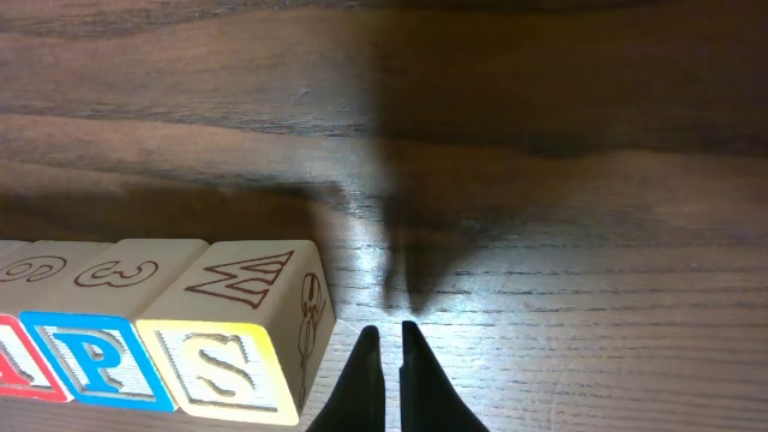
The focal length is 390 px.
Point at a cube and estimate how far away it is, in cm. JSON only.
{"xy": [235, 328], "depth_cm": 7.4}
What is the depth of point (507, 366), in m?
0.106
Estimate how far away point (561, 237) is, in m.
0.086
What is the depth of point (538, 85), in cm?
7.3
